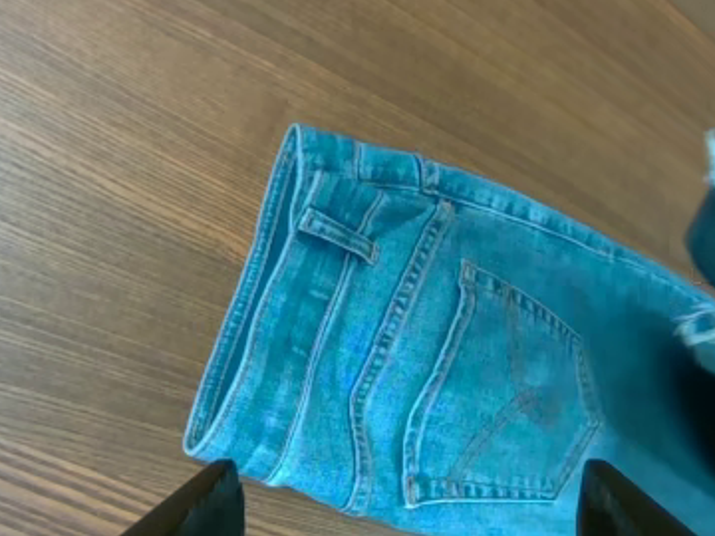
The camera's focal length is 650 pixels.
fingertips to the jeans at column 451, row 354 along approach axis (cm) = 24.5
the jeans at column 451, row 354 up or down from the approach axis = down
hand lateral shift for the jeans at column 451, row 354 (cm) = right by 2.0
